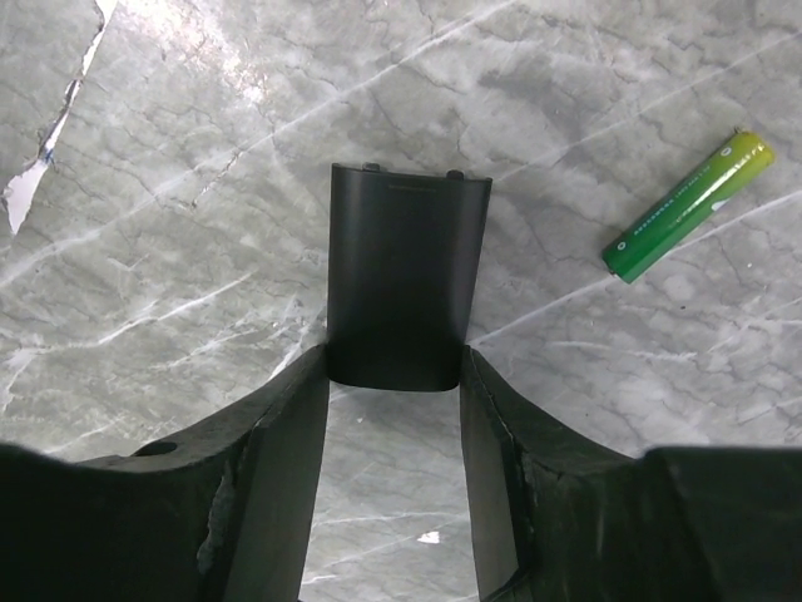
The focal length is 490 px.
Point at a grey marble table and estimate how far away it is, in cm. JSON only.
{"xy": [188, 188], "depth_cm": 12.4}
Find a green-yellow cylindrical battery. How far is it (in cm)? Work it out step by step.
Pixel: (683, 207)
Endpoints: (672, 189), (701, 221)
Size in pixels = √((701 − 672)² + (221 − 189)²) = 43 px
Real size ≈ 1.0 cm
Distance from the camera = focal length × real size ÷ size in pixels = 490 × 1.0 ÷ 43 = 11.4 cm
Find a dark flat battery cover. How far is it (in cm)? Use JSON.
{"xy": [407, 251], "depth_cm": 12.4}
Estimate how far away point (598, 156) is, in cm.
12.0
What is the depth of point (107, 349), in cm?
15.0
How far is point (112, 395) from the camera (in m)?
0.160
